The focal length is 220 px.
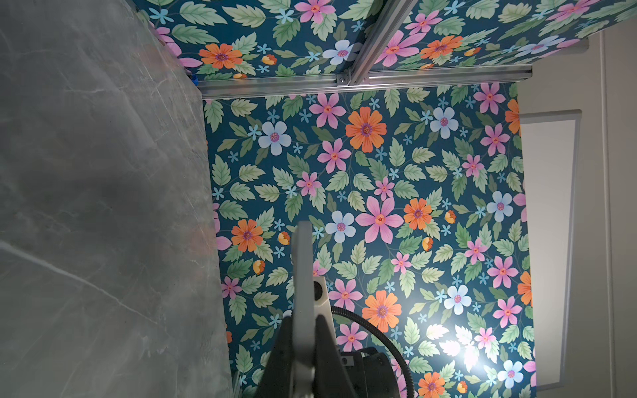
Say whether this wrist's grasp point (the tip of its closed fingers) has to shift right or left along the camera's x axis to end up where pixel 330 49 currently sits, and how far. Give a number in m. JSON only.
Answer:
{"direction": "right", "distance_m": 0.052}

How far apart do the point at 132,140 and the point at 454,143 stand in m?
0.761

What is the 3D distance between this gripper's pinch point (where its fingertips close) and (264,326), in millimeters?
625

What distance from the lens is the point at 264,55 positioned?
1.552 feet

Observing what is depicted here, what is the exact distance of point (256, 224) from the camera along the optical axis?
0.618 meters

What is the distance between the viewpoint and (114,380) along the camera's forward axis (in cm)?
21.1

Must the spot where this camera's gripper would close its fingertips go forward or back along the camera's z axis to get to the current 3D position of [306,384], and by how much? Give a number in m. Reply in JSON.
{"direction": "back", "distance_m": 0.026}

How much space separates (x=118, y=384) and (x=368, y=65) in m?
0.616

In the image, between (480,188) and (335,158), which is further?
(480,188)

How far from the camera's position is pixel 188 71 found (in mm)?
494

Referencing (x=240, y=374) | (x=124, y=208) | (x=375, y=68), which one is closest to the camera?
(x=124, y=208)

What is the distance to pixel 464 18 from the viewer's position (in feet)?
1.372

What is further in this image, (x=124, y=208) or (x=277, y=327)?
(x=277, y=327)

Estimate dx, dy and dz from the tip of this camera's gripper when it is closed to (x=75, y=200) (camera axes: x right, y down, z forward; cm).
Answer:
(-19.5, -5.2, 9.4)

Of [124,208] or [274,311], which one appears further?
[274,311]

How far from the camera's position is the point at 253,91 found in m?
0.573

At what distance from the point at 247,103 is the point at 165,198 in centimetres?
35.9

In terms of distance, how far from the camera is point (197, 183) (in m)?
0.457

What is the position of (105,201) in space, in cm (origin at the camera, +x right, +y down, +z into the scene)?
(-19.9, 0.0, 21.9)

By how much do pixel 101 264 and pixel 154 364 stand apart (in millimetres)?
148

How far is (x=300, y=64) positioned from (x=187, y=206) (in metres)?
0.390

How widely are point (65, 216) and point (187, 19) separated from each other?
346mm

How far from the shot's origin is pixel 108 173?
226 millimetres

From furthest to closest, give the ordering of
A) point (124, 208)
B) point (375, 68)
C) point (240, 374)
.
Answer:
point (240, 374) → point (375, 68) → point (124, 208)

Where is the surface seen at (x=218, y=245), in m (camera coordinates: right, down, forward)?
(-0.244, 0.115, 0.612)

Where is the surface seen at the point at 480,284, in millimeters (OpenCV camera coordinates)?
(538, 241, 681)

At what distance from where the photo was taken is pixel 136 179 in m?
0.270
